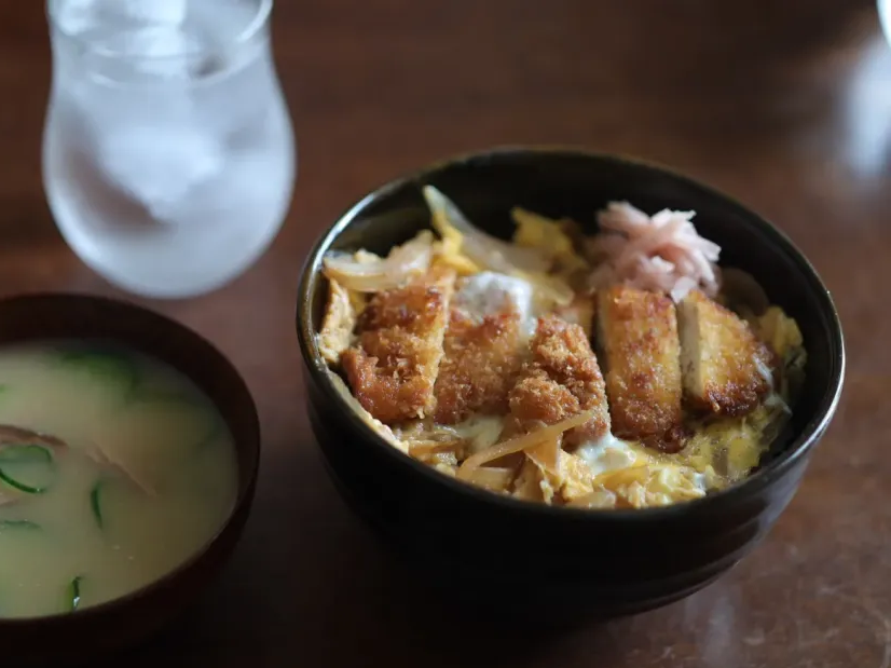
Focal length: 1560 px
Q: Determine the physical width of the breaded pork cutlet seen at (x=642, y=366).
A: About 2.2 centimeters.
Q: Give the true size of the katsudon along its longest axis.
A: About 14.4 centimeters.
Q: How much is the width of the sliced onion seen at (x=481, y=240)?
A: About 1.0 centimeters.
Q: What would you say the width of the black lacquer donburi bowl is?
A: About 14.4 centimeters.
